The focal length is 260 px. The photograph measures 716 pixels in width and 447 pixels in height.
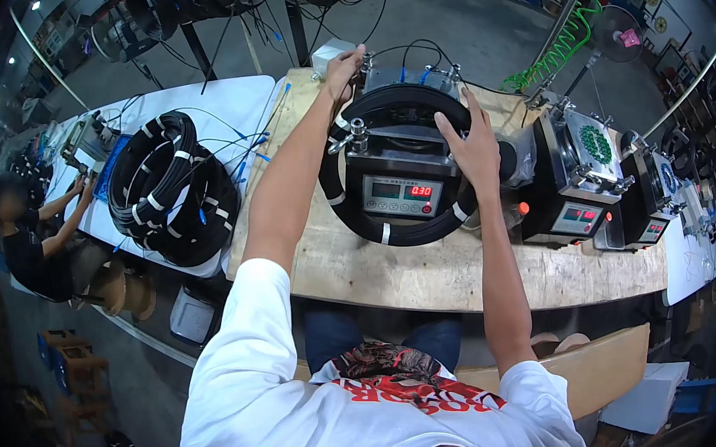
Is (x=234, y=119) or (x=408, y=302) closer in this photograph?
(x=408, y=302)

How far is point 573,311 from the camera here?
116.9cm

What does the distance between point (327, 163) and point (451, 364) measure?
0.606 metres

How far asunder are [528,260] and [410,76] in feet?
1.796

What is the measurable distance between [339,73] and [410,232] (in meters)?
0.326

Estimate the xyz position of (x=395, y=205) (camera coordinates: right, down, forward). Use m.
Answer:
(0.074, -0.035, 0.519)

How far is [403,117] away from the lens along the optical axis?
1.343ft

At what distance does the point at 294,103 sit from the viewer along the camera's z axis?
0.768m

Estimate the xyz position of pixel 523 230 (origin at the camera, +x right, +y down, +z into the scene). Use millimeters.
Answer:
(433, 24, 591)

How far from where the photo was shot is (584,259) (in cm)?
58.2

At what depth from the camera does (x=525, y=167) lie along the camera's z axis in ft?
1.678

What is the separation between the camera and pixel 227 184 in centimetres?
62.1

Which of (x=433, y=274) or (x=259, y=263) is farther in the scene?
(x=433, y=274)

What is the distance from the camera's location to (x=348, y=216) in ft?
1.648

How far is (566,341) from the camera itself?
895 millimetres

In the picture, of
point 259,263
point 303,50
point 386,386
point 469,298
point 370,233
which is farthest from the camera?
point 303,50

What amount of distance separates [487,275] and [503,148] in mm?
428

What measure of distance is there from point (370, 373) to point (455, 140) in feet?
1.469

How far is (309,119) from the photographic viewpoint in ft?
1.247

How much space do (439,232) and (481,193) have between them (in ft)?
0.502

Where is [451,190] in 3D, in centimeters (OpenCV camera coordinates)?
(19.0, -6.6, 50.6)

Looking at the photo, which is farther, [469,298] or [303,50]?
[303,50]

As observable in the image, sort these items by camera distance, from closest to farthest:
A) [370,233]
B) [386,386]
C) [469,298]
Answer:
1. [386,386]
2. [370,233]
3. [469,298]
